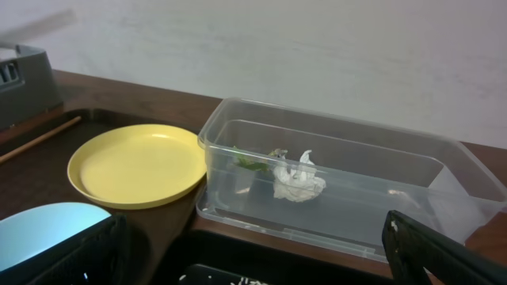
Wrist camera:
What is the forward (approach-axis) distance from the jaw tips to the yellow plate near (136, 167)?
Answer:
24.5 cm
Does the yellow plate appear on the right-hand side relative to the gripper? (Y/N)
Answer:
N
